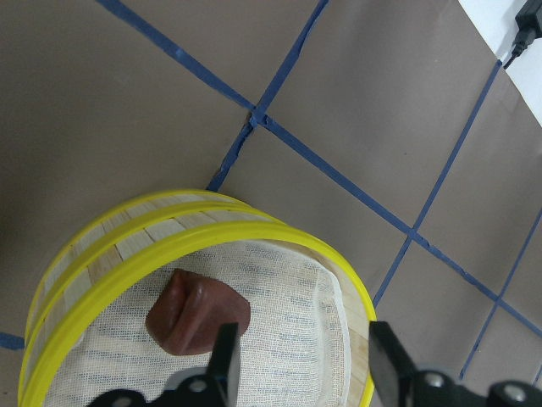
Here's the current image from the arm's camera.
is pixel column 221, row 88 behind pixel column 306, row 238 depth-wise Answer: Yes
Which has the larger depth value, pixel column 81, row 60 or pixel column 429, row 278? Reply in plain English. Answer: Comparing pixel column 429, row 278 and pixel column 81, row 60, the more distant object is pixel column 429, row 278.
depth from camera for pixel column 2, row 209
[metres] No need to be exact. Reply in plain English. Answer: The z-distance from the camera to pixel column 2, row 209 is 0.26 metres.
Camera-to-pixel column 416, row 45 range, in metres? No need to be exact. Reply in plain English. Answer: As far as I can tell, pixel column 416, row 45 is 0.41 metres from the camera.
Report the depth value at pixel column 273, row 25. [metres] No need to be exact. Reply in plain English. Answer: In camera coordinates, pixel column 273, row 25 has a depth of 0.33 metres.
